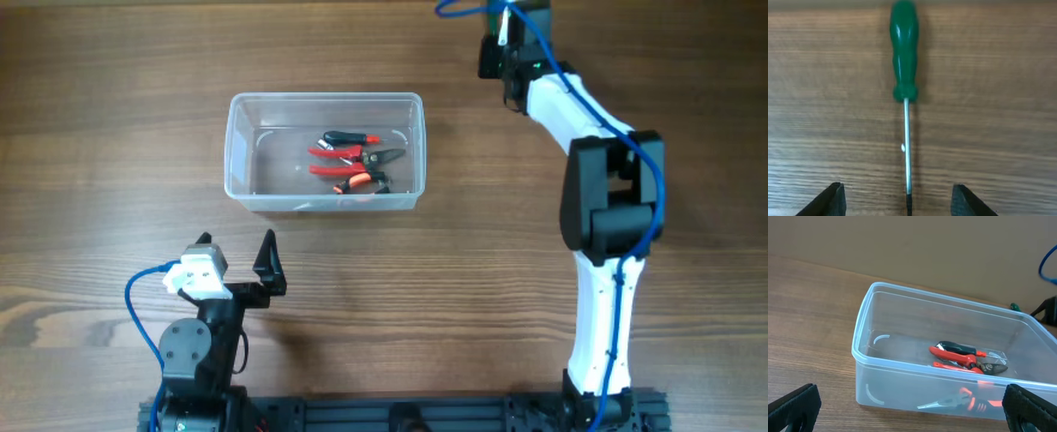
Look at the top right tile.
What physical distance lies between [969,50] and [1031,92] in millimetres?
47

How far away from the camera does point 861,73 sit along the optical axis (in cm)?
16.0

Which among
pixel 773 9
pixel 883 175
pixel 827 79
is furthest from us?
pixel 773 9

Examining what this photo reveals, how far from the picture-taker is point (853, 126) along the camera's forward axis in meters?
0.146

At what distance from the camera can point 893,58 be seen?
0.153 m

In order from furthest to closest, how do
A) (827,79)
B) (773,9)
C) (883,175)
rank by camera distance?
(773,9), (827,79), (883,175)

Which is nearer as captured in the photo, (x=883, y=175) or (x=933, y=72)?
(x=883, y=175)

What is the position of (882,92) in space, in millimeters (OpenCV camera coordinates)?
(-19, -10, 154)

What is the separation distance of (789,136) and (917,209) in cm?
8.6

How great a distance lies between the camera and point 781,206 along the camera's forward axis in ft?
0.419

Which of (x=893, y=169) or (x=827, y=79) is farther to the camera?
(x=827, y=79)

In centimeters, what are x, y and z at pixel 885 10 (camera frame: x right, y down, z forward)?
(-2.0, -7.3, 18.1)

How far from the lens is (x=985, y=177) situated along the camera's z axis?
0.136 metres

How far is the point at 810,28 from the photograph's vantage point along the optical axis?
0.572 feet

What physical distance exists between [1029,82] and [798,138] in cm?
14.8

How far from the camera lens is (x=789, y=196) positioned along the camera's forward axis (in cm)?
12.9

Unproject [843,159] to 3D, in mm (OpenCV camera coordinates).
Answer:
(-40, 30, 138)

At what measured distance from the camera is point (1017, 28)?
17.4 cm

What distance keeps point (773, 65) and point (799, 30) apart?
0.110 ft

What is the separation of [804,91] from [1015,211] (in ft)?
0.469

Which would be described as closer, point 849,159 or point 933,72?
point 849,159

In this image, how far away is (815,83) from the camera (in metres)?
0.157

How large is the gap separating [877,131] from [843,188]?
0.057 m
